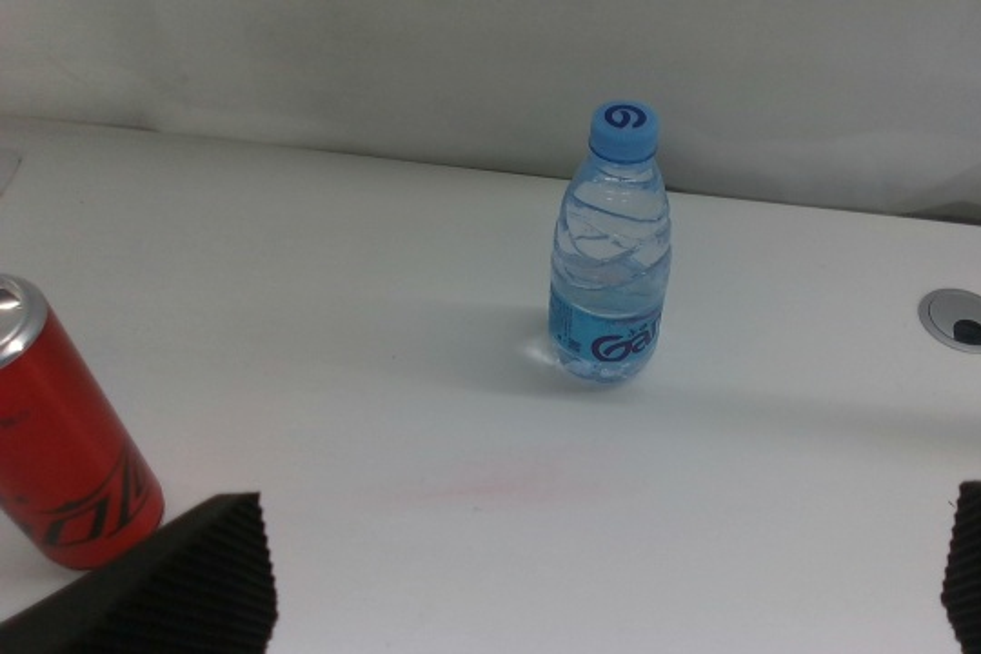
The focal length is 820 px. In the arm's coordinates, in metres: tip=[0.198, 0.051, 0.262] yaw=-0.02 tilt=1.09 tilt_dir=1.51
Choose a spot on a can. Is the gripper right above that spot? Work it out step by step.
Can: at (82, 500)
Going straight down, the gripper lands: below the image
Offset right in the image ≈ -0.204 m
Offset up in the image ≈ 0.126 m
Image right, in the arm's axes = (cos(yaw), sin(yaw)) = (cos(-0.02), sin(-0.02)) = (1.000, -0.020)
Image up, in the arm's axes = (-sin(yaw), cos(yaw)) = (0.020, 1.000)
Move = offset right * image right + offset up * image up = -0.204 * (1.000, -0.020) + 0.126 * (0.020, 1.000) = (-0.201, 0.130) m
New position = tip + move = (0.198, 0.051) + (-0.201, 0.130) = (-0.003, 0.181) m
Length of the move = sqrt((-0.201)^2 + 0.130^2) = 0.239 m
Lined up (within 0.02 m)? 0.239 >= 0.02, so no
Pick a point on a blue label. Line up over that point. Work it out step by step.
Blue label: at (604, 338)
Going straight down, the gripper lands: below the image
Offset right in the image ≈ 0.022 m
Offset up in the image ≈ 0.244 m
Image right, in the arm's axes = (cos(yaw), sin(yaw)) = (cos(-0.02), sin(-0.02)) = (1.000, -0.020)
Image up, in the arm's axes = (-sin(yaw), cos(yaw)) = (0.020, 1.000)
Move = offset right * image right + offset up * image up = 0.022 * (1.000, -0.020) + 0.244 * (0.020, 1.000) = (0.027, 0.244) m
New position = tip + move = (0.198, 0.051) + (0.027, 0.244) = (0.225, 0.295) m
Length of the move = sqrt(0.027^2 + 0.244^2) = 0.245 m
Already lined up (within 0.02 m)? 0.245 >= 0.02, so no
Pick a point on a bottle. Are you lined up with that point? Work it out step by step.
Bottle: at (611, 238)
Going straight down, the gripper lands: below the image
Offset right in the image ≈ 0.020 m
Offset up in the image ≈ 0.259 m
Image right, in the arm's axes = (cos(yaw), sin(yaw)) = (cos(-0.02), sin(-0.02)) = (1.000, -0.020)
Image up, in the arm's axes = (-sin(yaw), cos(yaw)) = (0.020, 1.000)
Move = offset right * image right + offset up * image up = 0.020 * (1.000, -0.020) + 0.259 * (0.020, 1.000) = (0.025, 0.259) m
New position = tip + move = (0.198, 0.051) + (0.025, 0.259) = (0.223, 0.310) m
Length of the move = sqrt(0.025^2 + 0.259^2) = 0.260 m
Lined up (within 0.02 m)? 0.260 >= 0.02, so no
